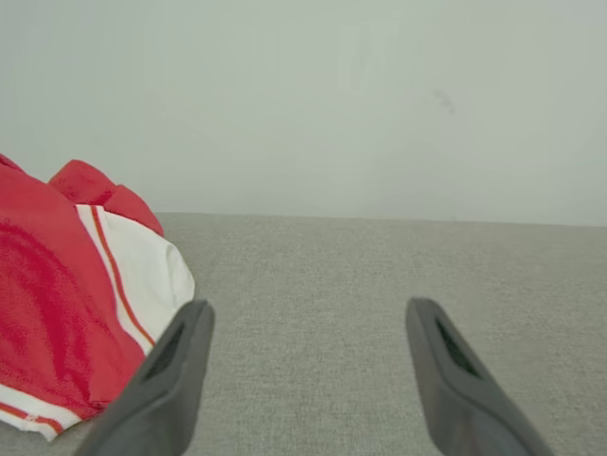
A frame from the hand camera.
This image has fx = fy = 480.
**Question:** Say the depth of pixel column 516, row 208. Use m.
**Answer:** 0.638 m

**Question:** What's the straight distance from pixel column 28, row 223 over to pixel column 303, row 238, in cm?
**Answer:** 19.6 cm

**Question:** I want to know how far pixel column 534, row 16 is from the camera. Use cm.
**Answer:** 52.9 cm

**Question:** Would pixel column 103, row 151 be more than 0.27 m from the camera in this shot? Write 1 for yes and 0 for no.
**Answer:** 1

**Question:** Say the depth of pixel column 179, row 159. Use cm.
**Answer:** 60.0 cm

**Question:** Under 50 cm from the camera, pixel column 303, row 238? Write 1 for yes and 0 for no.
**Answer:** 1

